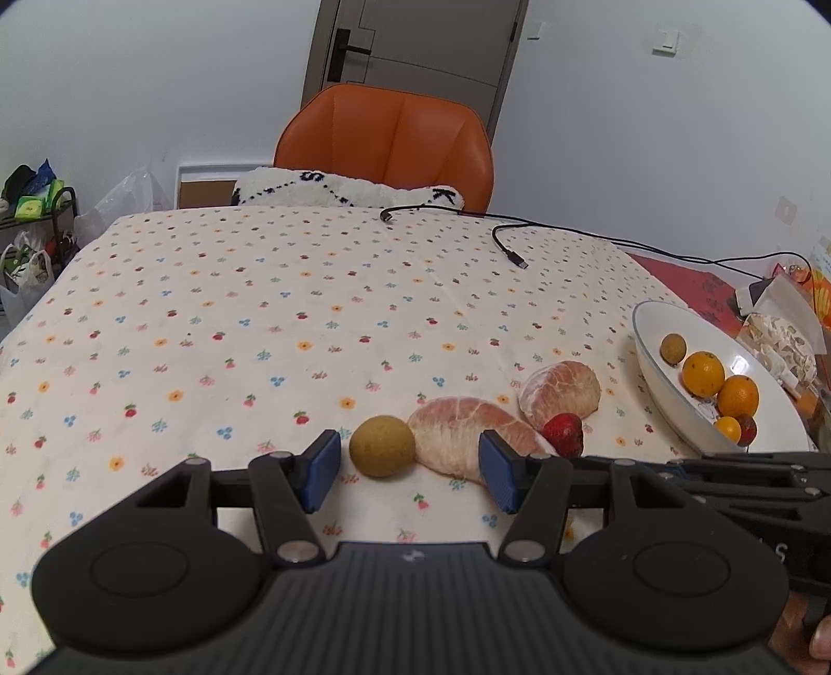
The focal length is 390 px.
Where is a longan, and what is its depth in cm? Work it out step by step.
Location: (382, 445)
Edge pixels: (350, 456), (414, 437)
Size in the image = √((414 - 350)² + (456 - 437)²) = 67 px
Actual size ≈ 2.8 cm
Distance from the camera = focal length × actual size / size in the image = 390 × 2.8 / 67 = 16.3 cm
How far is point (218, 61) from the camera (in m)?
1.042
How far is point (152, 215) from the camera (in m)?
0.335
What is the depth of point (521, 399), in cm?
20.7
